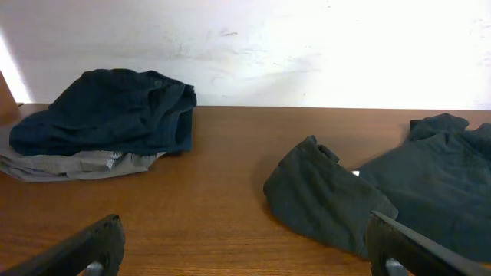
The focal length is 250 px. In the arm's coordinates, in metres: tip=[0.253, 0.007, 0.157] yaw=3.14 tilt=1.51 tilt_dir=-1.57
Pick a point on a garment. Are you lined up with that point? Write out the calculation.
Garment: at (430, 175)
Where the gripper would land if it went straight down: below the picture
Gap right in the picture: about 0.273 m
Gap up in the picture: about 0.223 m
Picture right, in the arm's axes = (cos(yaw), sin(yaw)) = (cos(3.14), sin(3.14)) = (-1.000, 0.002)
Picture up, in the arm's axes = (-sin(yaw), cos(yaw)) = (-0.002, -1.000)
Move = gap right * picture right + gap up * picture up = 0.273 * (-1.000, 0.002) + 0.223 * (-0.002, -1.000) = (-0.273, -0.222) m
Goal = tip + move = (0.253, 0.007) + (-0.273, -0.222) = (-0.020, -0.215) m
Length of the move = sqrt((-0.273)^2 + (-0.222)^2) = 0.352 m
Lined up (within 0.02 m)? 0.352 >= 0.02, so no
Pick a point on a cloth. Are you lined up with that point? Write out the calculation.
Cloth: at (139, 100)
Where the gripper would land if it went straight down: below the picture
Gap right in the picture: about -0.195 m
Gap up in the picture: about 0.362 m
Picture right, in the arm's axes = (cos(yaw), sin(yaw)) = (cos(3.14), sin(3.14)) = (-1.000, 0.002)
Picture up, in the arm's axes = (-sin(yaw), cos(yaw)) = (-0.002, -1.000)
Move = gap right * picture right + gap up * picture up = -0.195 * (-1.000, 0.002) + 0.362 * (-0.002, -1.000) = (0.194, -0.362) m
Goal = tip + move = (0.253, 0.007) + (0.194, -0.362) = (0.447, -0.355) m
Length of the move = sqrt(0.194^2 + (-0.362)^2) = 0.411 m
Lined up (within 0.02 m)? 0.411 >= 0.02, so no
